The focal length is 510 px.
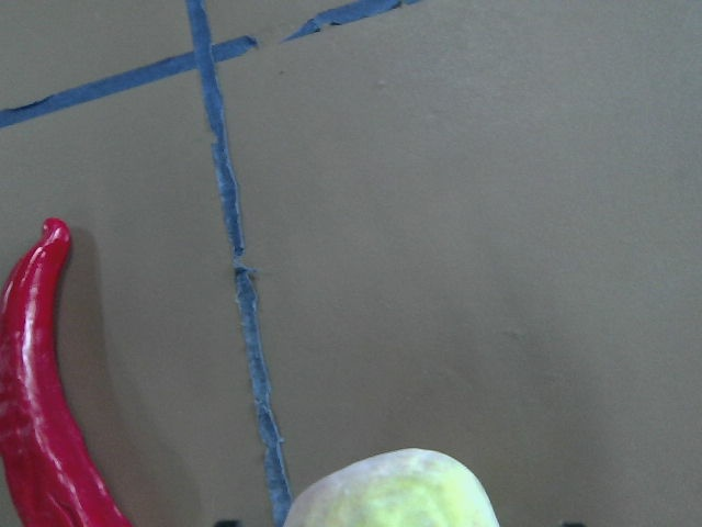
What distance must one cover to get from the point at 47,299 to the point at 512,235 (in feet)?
0.70

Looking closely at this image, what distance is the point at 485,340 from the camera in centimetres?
21.2

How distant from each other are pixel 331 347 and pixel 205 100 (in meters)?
0.14

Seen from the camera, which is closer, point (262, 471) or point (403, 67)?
point (262, 471)

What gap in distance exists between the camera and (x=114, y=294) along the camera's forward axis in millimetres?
241

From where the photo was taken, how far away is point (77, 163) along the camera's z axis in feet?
0.85

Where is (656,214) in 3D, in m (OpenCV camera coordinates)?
(0.127, -0.020, 0.212)

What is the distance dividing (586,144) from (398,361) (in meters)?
0.12

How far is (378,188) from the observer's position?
23.2cm

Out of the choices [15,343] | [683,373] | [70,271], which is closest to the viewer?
[683,373]

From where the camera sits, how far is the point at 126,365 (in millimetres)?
233

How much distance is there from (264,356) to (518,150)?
145mm

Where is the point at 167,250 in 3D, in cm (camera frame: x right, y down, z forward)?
(-8.8, -0.5, 24.1)

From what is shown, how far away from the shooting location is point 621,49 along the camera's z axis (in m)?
0.23

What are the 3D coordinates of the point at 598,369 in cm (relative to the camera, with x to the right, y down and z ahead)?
(9.9, 4.3, 20.3)

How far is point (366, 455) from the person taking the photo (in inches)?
8.27

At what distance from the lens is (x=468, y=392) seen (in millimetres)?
209

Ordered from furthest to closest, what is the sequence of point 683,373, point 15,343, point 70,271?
point 70,271
point 15,343
point 683,373

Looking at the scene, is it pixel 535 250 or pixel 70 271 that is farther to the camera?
pixel 70 271

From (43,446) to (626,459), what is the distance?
23.5cm

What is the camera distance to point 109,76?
26.6 cm

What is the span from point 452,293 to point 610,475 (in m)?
0.09

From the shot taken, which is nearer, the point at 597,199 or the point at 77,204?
the point at 597,199
